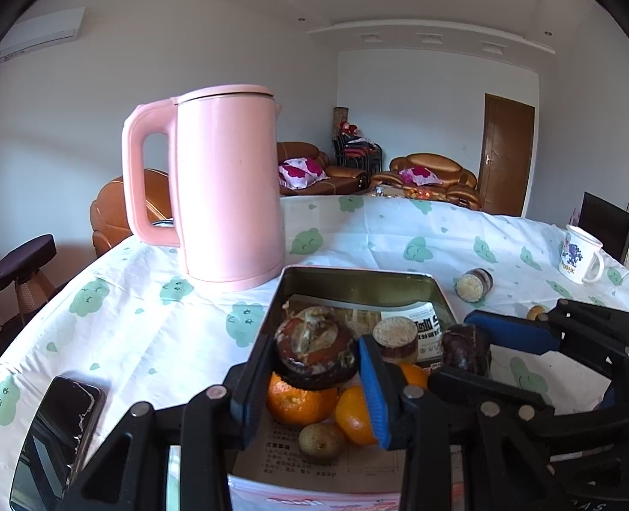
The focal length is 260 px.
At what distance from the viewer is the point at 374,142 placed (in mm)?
4182

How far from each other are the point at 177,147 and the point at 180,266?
0.14m

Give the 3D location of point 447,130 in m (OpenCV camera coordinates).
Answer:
(2.122, -2.045, 3.485)

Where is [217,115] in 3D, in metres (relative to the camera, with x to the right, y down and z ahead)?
(-0.095, -0.139, 0.220)

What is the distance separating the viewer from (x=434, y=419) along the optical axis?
0.06 meters

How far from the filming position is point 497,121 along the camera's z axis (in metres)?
3.00

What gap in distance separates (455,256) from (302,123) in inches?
150.91

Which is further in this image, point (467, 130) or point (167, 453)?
point (467, 130)

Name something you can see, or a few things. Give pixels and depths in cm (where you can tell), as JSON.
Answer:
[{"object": "open tin tray", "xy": [357, 281], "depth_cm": 25.5}, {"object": "tall pink kettle", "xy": [226, 189], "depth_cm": 25.4}, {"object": "small brown fruit", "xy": [320, 442], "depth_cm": 11.5}, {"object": "white mug", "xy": [578, 255]}, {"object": "dark phone", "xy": [52, 446]}]

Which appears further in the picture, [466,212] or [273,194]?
[466,212]

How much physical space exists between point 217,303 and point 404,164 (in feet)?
13.17

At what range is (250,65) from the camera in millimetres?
2504

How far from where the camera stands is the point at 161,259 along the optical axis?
33.4 cm

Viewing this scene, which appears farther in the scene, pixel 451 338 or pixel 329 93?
pixel 329 93

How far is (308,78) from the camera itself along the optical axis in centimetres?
342.8

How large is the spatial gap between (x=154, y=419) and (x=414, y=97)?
4.71 meters

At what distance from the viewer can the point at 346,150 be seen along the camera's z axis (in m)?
3.95

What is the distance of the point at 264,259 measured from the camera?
1.004 ft
